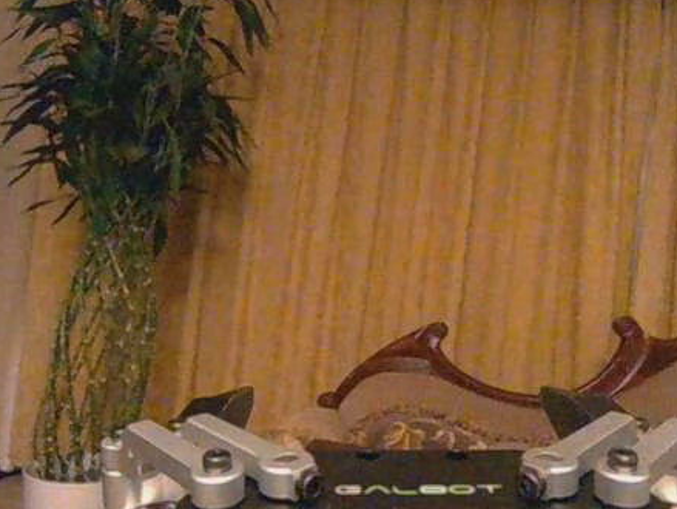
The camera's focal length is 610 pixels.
- depth of the spot at (390, 309) (cm): 243
- distance between the spot at (626, 134) and the spot at (213, 346) (cm): 185
- the spot at (275, 147) range from camera (cm): 255
- depth at the spot at (626, 134) (cm): 229
- the spot at (275, 147) / the spot at (51, 458) distance (cm): 140
- the spot at (457, 184) rearward offset from the spot at (51, 458) (cm): 50
- depth at the spot at (213, 346) (cm): 254
- the spot at (390, 309) to the spot at (457, 184) dist (cm): 56
